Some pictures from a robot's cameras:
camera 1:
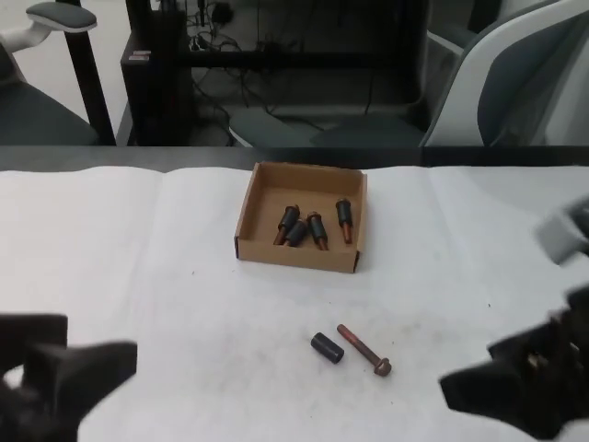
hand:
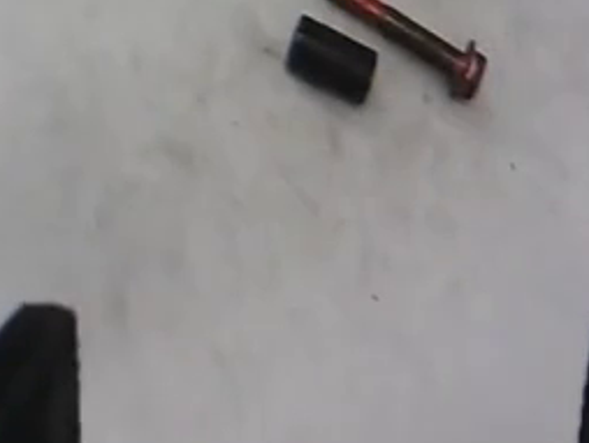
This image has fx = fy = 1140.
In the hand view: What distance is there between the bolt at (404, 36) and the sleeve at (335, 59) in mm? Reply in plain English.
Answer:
Just about 33 millimetres.
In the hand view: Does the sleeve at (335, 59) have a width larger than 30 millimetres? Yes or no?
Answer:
no
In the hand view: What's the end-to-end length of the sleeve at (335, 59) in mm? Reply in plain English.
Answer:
About 28 millimetres.
